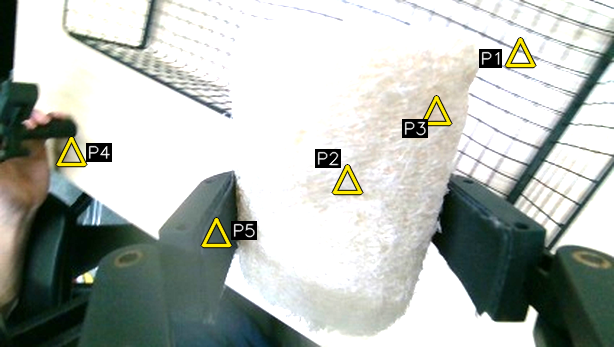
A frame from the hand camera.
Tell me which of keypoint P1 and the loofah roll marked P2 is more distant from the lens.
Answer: keypoint P1
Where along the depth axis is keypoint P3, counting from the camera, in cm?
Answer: 6.5 cm
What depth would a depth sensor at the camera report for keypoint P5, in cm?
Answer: 7.6 cm
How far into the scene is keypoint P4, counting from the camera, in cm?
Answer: 39.6 cm
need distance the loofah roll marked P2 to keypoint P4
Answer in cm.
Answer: 44.9 cm
